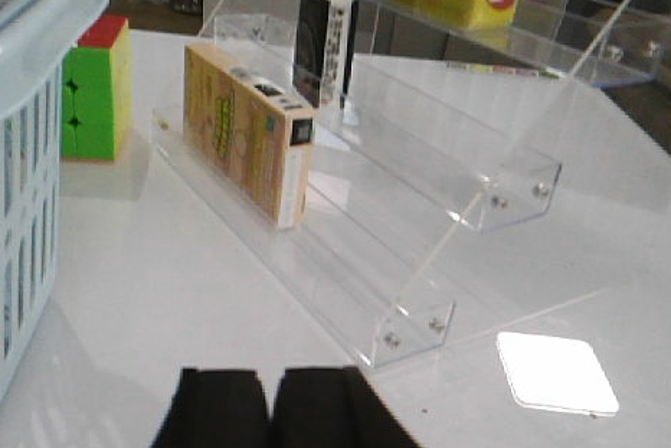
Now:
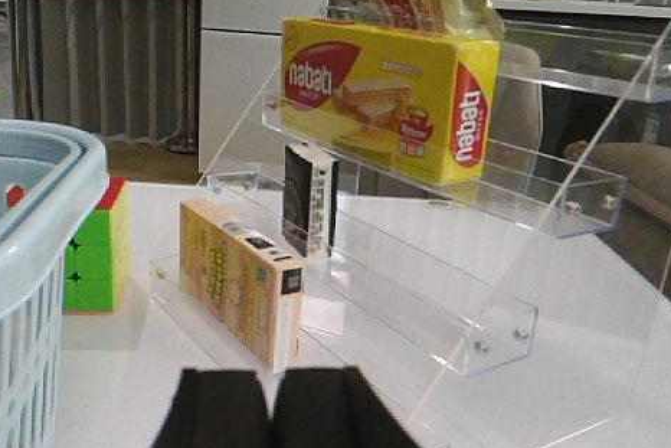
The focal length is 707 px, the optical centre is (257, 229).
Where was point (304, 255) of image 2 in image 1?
[316, 106]
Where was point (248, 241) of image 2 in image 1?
[257, 88]
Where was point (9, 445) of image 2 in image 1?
[7, 278]
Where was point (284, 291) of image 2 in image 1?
[293, 142]
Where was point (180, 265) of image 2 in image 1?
[184, 116]
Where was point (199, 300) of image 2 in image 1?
[203, 152]
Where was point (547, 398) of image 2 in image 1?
[556, 261]
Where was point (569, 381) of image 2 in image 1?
[579, 245]
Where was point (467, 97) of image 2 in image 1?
out of view
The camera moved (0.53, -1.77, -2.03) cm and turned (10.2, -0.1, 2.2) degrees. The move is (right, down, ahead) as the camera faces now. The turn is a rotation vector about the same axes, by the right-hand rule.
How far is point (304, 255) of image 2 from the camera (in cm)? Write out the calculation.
In image 1: (316, 106)
Lens distortion: small
Without the rotation = (316, 106) rotated by (-10.2, 0.1, -2.2) degrees = (314, 231)
Disparity in y = 231 − 255 = -24 px
Pixels from centre = 231 − 229 = 2 px
Depth = (focal length × move down − pixels from centre × move ahead) ÷ disparity = (707 × (-1.77) − 2 × (-2.03)) ÷ (-24) = (-1251.39 − (-4.06)) ÷ (-24) = -1247.33 ÷ (-24) = 52.0 cm
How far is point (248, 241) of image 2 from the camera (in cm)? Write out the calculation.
In image 1: (257, 88)
Lens distortion: small
Without the rotation = (257, 88) rotated by (-10.2, 0.1, -2.2) degrees = (255, 216)
Disparity in y = 216 − 241 = -25 px
Pixels from centre = 216 − 229 = -13 px
Depth = (focal length × move down − pixels from centre × move ahead) ÷ disparity = (707 × (-1.77) − (-13) × (-2.03)) ÷ (-25) = (-1251.39 − 26.39) ÷ (-25) = -1277.78 ÷ (-25) = 51.1 cm
